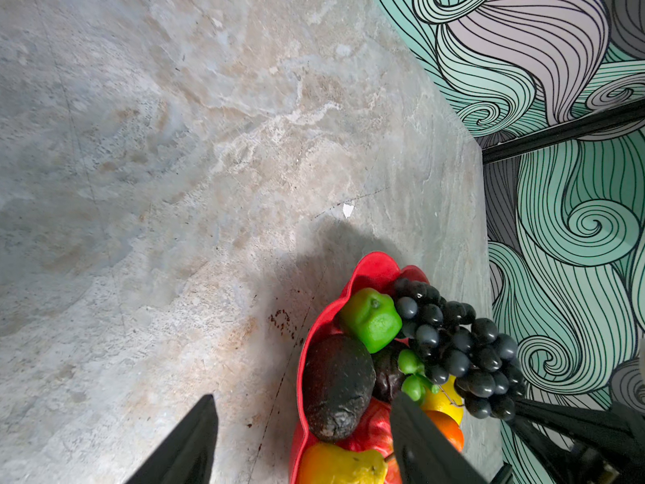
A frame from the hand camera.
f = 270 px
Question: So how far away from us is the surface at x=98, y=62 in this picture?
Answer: roughly 14.7 centimetres

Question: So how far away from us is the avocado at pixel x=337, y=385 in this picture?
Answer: roughly 17.8 centimetres

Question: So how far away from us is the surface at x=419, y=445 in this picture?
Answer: roughly 7.3 centimetres

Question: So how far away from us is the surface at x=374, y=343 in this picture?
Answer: roughly 22.8 centimetres

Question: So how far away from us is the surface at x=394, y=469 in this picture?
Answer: roughly 19.3 centimetres

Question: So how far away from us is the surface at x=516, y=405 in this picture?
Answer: roughly 24.9 centimetres

